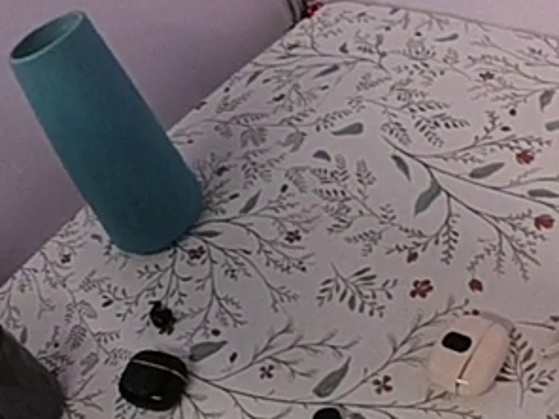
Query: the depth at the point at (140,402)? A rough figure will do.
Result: 448 millimetres
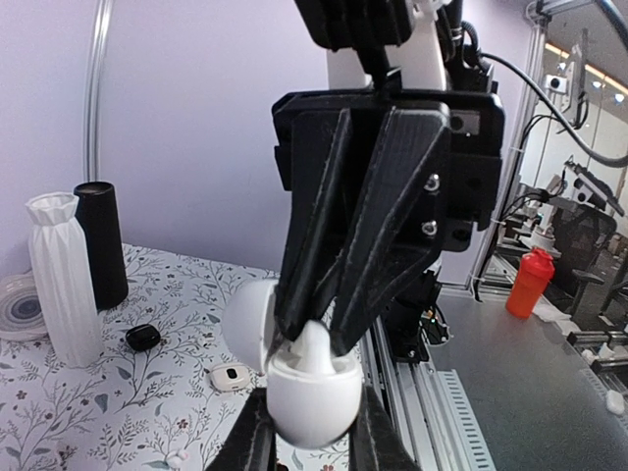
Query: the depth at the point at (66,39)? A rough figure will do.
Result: 514 millimetres
